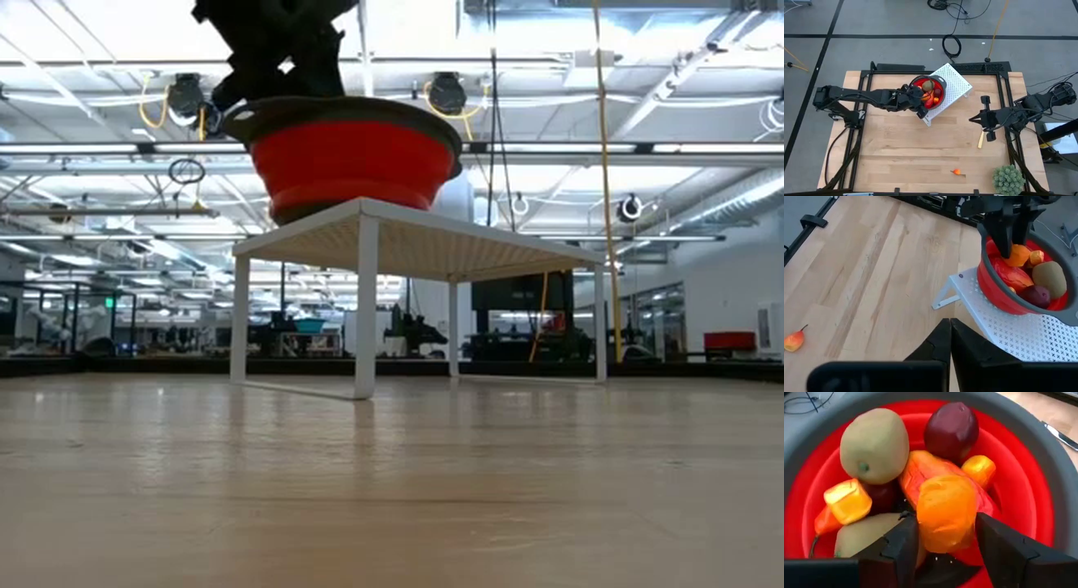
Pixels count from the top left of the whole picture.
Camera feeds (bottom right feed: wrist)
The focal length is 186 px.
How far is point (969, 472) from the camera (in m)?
0.15
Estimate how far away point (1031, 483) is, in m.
0.14
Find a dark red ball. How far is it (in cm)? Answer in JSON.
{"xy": [951, 430], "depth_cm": 13.9}
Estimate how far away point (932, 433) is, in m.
0.15
